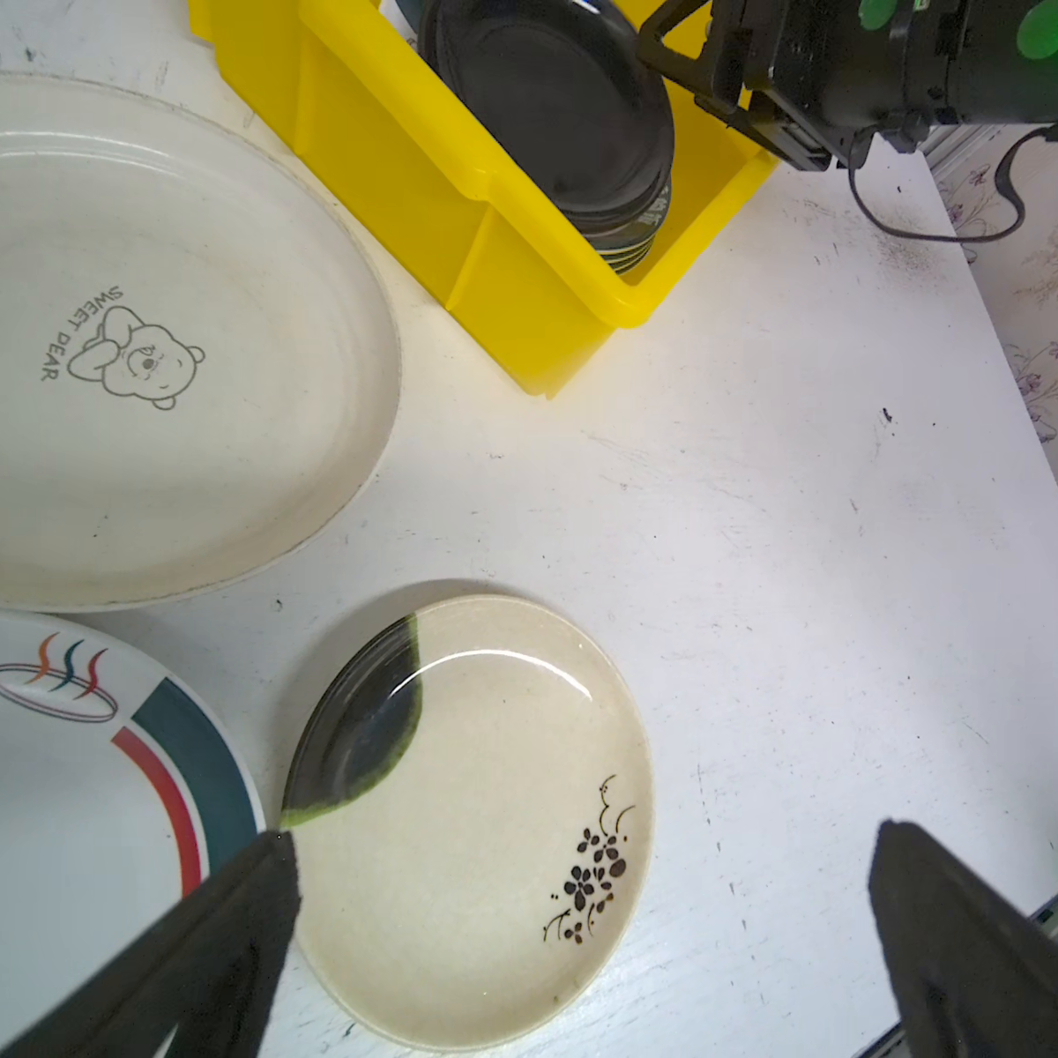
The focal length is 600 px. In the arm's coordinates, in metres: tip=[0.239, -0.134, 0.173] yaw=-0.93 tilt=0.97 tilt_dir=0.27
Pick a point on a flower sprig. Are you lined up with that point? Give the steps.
Flower sprig: at (583, 888)
Spot straight below the gripper: (384, 829)
Offset right in the image ≈ 0.085 m
Offset up in the image ≈ -0.023 m
Image right, in the arm's axes = (cos(yaw), sin(yaw)) = (cos(-0.93), sin(-0.93)) = (0.598, -0.802)
Image up, in the arm's axes = (-sin(yaw), cos(yaw)) = (0.802, 0.598)
Move = offset right × image right + offset up × image up = 0.085 × (0.598, -0.802) + (-0.023) × (0.802, 0.598) = (0.032, -0.082) m
New position = tip + move = (0.239, -0.134) + (0.032, -0.082) = (0.271, -0.216) m
Distance to move = √(0.032² + (-0.082)²) = 0.088 m
Lined up (within 0.02 m)? 0.088 ≥ 0.02, so no
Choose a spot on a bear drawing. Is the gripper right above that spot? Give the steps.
Bear drawing: at (147, 364)
Spot straight below the gripper: (384, 829)
Offset right in the image ≈ -0.113 m
Offset up in the image ≈ 0.160 m
Image right, in the arm's axes = (cos(yaw), sin(yaw)) = (cos(-0.93), sin(-0.93)) = (0.598, -0.802)
Image up, in the arm's axes = (-sin(yaw), cos(yaw)) = (0.802, 0.598)
Move = offset right × image right + offset up × image up = -0.113 × (0.598, -0.802) + 0.160 × (0.802, 0.598) = (0.061, 0.186) m
New position = tip + move = (0.239, -0.134) + (0.061, 0.186) = (0.300, 0.052) m
Distance to move = √(0.061² + 0.186²) = 0.196 m
Lined up (within 0.02 m)? 0.196 ≥ 0.02, so no
